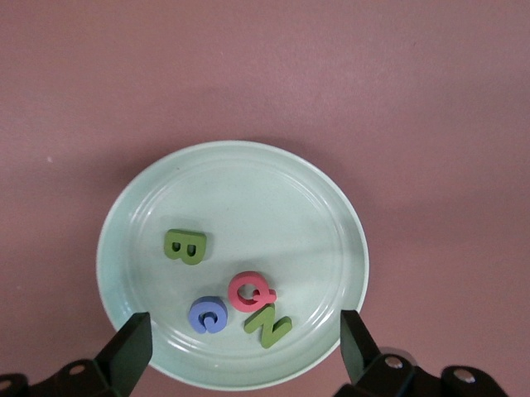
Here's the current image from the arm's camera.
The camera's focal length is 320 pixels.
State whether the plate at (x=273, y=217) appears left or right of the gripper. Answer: Right
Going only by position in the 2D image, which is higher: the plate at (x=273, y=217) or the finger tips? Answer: The plate at (x=273, y=217)
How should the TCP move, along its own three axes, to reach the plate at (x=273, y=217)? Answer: 1.7 centimeters right / 3.7 centimeters up / 8.7 centimeters forward
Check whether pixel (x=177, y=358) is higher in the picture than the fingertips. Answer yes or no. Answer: No
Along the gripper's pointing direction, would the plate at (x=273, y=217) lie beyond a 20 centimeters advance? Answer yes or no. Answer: No
